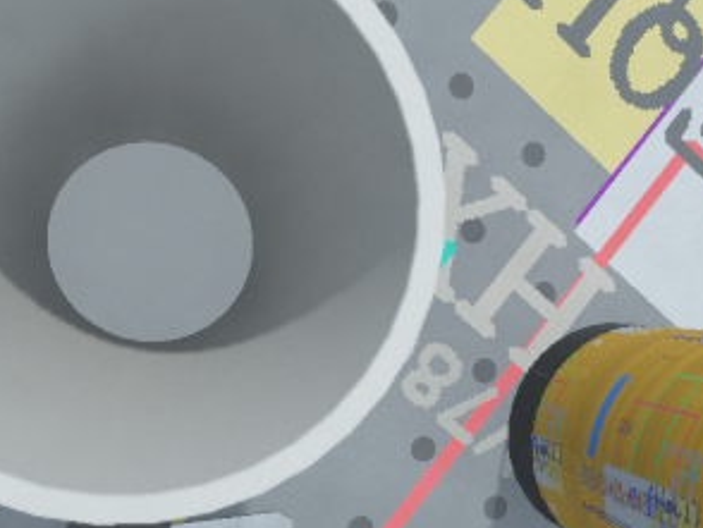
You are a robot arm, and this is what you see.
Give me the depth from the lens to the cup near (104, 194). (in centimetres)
The cup near (104, 194) sits about 18.9cm away.
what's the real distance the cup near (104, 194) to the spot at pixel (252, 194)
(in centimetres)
Somewhere around 3.1cm.
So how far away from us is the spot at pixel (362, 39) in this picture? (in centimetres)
10.1cm, roughly.
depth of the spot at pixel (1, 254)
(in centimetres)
It's roughly 15.4cm from the lens.
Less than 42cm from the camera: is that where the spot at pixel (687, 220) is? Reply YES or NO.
YES
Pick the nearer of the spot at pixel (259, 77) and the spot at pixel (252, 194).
the spot at pixel (259, 77)
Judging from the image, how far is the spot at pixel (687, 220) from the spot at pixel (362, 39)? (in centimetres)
Close to 14.3cm.
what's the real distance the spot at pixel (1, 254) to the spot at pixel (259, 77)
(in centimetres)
It's about 5.5cm.
